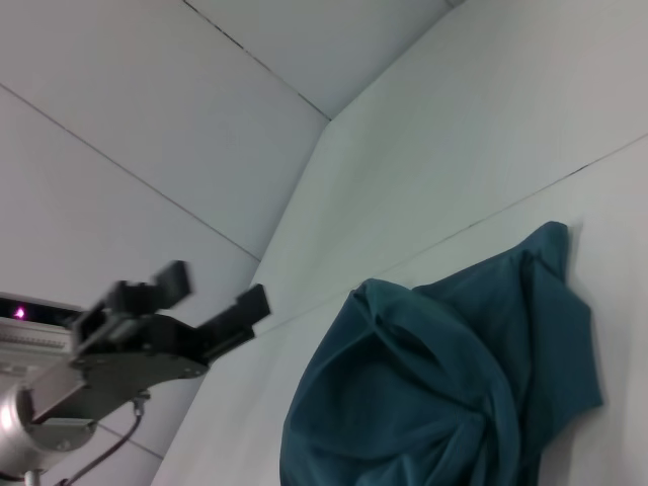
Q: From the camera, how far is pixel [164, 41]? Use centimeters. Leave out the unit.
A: 115.4
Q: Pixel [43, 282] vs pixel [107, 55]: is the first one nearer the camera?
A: yes
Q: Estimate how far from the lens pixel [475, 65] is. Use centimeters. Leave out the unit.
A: 80.5
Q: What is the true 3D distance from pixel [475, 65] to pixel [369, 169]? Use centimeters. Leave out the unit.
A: 21.2
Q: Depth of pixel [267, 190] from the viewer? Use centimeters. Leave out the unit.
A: 120.2
